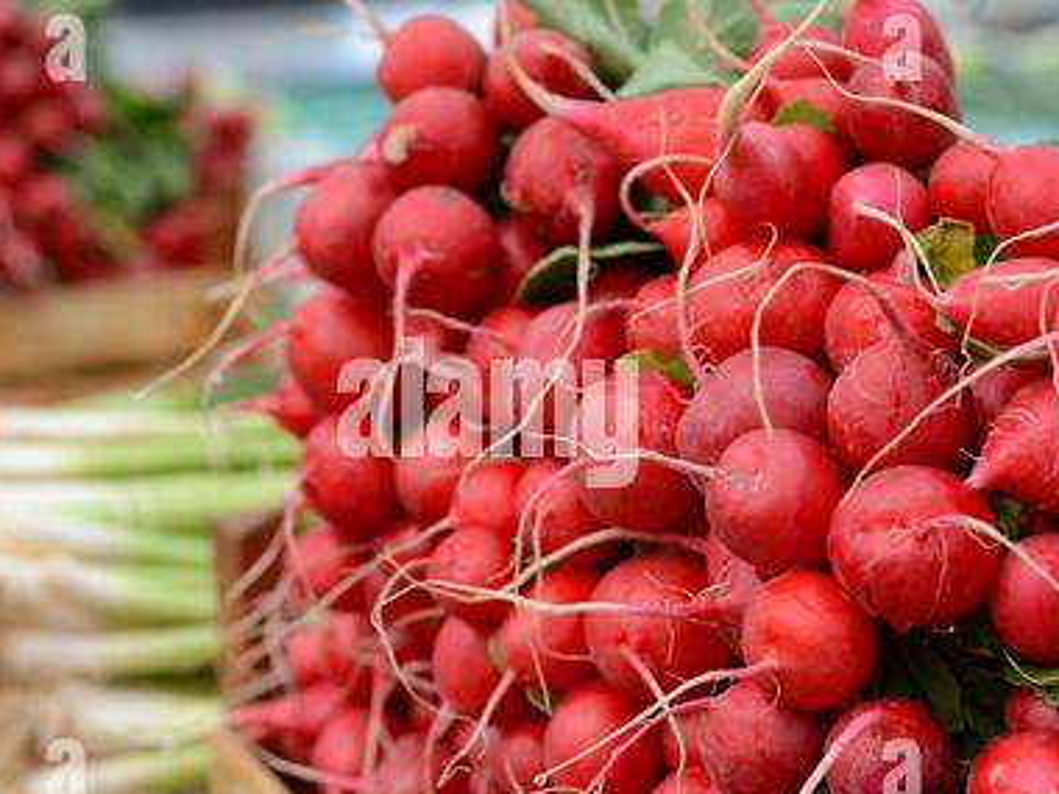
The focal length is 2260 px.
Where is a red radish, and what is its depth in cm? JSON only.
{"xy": [912, 547], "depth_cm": 42.7}
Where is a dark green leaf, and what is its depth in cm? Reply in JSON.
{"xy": [567, 268], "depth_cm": 52.1}
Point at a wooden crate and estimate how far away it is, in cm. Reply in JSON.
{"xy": [232, 753], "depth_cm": 61.6}
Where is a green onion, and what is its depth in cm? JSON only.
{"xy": [129, 500], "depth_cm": 80.8}
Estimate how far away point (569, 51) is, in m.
0.536
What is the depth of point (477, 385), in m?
0.524
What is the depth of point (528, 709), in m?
0.527
